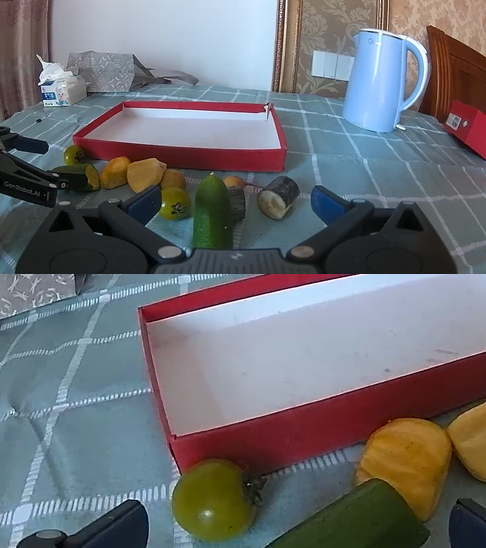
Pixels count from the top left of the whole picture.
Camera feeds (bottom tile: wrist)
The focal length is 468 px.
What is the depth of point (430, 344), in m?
0.32
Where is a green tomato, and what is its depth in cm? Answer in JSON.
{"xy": [214, 501], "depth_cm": 17.8}
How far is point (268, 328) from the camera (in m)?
0.36
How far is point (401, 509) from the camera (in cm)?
16.0
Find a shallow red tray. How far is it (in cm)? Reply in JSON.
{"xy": [305, 413], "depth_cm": 21.0}
